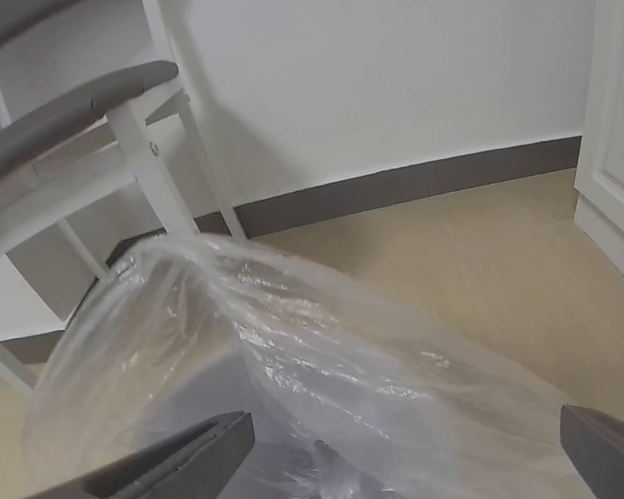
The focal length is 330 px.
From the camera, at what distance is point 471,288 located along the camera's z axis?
0.522 meters

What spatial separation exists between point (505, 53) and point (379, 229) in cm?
46.9

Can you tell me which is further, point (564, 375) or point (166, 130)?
point (166, 130)

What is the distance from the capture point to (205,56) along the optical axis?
59.7cm

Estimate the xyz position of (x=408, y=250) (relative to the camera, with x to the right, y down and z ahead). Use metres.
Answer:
(0.191, 0.002, 0.644)

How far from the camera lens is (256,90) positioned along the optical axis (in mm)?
638

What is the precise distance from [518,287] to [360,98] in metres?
0.473

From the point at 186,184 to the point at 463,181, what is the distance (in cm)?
64.7

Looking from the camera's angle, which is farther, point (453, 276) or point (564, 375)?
point (453, 276)

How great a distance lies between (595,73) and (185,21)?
0.724 m

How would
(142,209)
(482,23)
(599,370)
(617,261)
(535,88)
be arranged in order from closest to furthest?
(599,370) < (617,261) < (482,23) < (535,88) < (142,209)

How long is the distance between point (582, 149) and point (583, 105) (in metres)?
0.273

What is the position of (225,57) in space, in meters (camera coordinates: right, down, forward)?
(-0.179, -0.361, 0.599)

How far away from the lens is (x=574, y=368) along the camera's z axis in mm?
351

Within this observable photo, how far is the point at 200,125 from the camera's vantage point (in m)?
0.681

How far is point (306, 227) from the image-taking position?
32.06 inches

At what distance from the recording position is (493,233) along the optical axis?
606 mm

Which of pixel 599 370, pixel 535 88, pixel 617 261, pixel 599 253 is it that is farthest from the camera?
pixel 535 88

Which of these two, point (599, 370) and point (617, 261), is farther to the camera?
point (617, 261)

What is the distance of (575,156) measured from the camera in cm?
66.4

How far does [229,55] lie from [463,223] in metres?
0.582

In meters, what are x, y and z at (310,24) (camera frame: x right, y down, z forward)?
(-0.021, -0.412, 0.555)

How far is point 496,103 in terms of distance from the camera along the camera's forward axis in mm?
615
